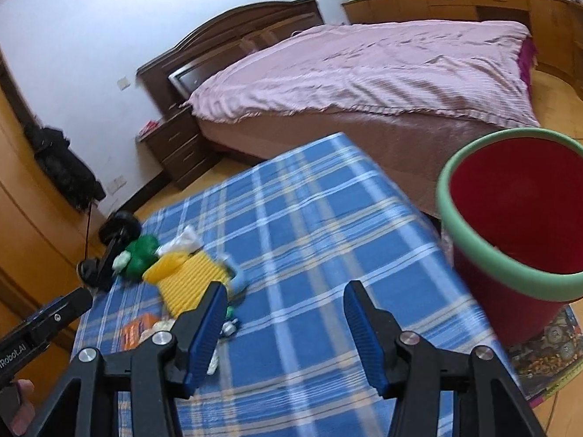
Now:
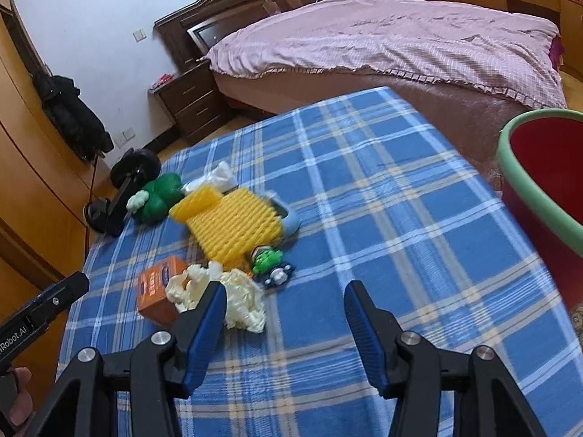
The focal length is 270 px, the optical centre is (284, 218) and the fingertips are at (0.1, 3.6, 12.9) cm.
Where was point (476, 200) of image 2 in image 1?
[406, 249]
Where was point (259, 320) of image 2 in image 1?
[213, 364]
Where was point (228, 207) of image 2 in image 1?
[189, 270]
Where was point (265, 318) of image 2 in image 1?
[217, 362]
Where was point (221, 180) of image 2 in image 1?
[188, 243]
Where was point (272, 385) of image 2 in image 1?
[223, 415]
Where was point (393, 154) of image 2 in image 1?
[334, 208]
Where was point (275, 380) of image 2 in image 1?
[225, 411]
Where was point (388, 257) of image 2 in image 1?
[317, 310]
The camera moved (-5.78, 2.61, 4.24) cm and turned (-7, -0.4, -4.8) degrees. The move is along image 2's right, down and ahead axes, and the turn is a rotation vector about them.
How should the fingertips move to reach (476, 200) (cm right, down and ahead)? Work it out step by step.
In image 1: (406, 249)
Lens distortion: too large to triangulate
Depth by eye ~ 20.5 cm
Right of the camera ~ 17.9 cm
Down from the camera ~ -1.6 cm
Offset = (right, down, depth) - fingertips = (17.9, -1.6, 20.5) - (0.1, 3.6, 12.9) = (17.8, -5.2, 7.6) cm
Is that point where the fingertips would close? no
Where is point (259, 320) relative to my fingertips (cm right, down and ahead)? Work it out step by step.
In image 1: (213, 364)
Lens distortion: too large to triangulate
Depth by eye ~ 19.3 cm
Right of the camera ~ -1.9 cm
Down from the camera ~ 7.7 cm
Offset = (right, down, depth) - fingertips = (-1.9, 7.7, 19.3) - (0.1, 3.6, 12.9) = (-2.0, 4.1, 6.4) cm
Is that point where the fingertips would close? no
